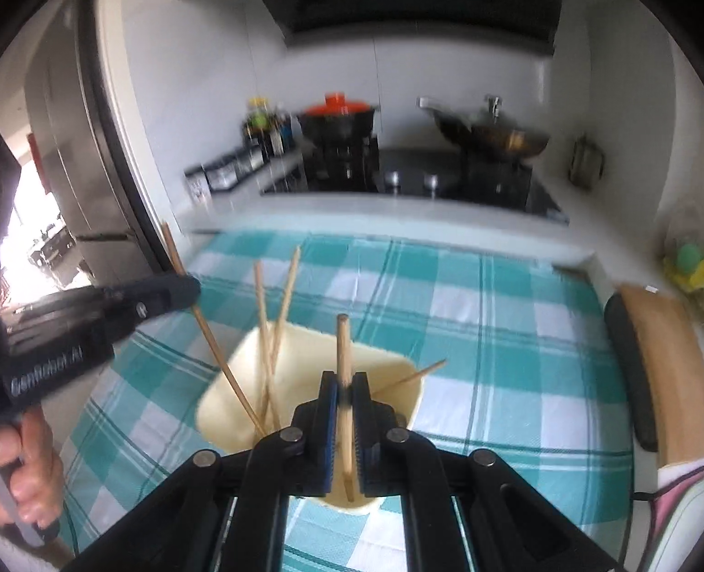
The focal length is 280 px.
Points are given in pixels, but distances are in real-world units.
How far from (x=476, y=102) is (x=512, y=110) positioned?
133 mm

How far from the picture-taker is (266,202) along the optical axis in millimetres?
647

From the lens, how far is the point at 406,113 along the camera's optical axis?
34.01 inches

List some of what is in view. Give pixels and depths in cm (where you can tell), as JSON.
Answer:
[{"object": "pale chopstick", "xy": [342, 345], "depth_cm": 13.6}, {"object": "checked tabletop", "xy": [508, 332], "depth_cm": 37.2}, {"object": "cream holder", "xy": [301, 397]}]

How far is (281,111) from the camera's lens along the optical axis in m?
0.906

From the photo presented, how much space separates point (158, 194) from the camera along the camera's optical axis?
603 millimetres

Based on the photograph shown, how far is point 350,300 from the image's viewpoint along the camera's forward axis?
44.9 cm

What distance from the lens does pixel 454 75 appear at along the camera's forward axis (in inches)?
28.17

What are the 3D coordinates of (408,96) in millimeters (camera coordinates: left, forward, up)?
(-202, 819, 672)

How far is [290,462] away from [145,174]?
0.781 metres

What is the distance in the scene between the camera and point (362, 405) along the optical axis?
9.7cm

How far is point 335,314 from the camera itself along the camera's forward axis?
43.1cm

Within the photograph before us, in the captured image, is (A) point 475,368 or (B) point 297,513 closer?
(B) point 297,513

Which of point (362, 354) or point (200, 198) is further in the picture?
point (200, 198)

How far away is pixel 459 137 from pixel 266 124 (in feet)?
2.285

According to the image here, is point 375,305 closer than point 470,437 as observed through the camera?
No

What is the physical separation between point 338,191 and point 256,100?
616 millimetres

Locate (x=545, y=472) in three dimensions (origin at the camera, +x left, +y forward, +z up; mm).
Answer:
(-228, 213, -209)
